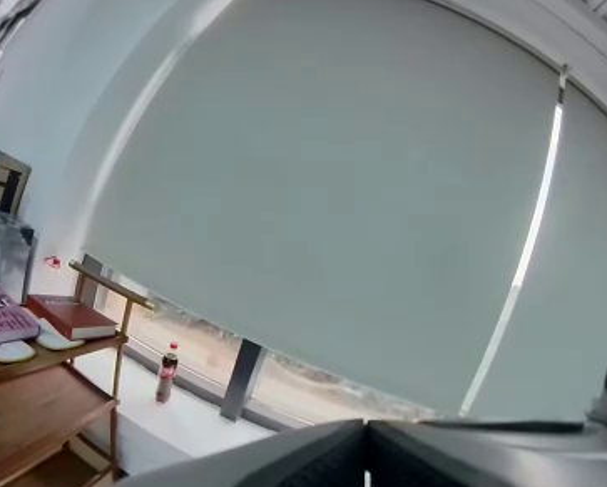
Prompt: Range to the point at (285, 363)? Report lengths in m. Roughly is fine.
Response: Approximately 0.96m

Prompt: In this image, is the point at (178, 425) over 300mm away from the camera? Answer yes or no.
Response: Yes

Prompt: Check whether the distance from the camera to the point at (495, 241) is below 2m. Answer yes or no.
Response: Yes

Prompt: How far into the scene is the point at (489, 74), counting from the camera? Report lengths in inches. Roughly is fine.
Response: Approximately 34in

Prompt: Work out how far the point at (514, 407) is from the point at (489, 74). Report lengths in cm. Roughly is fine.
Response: Approximately 146cm

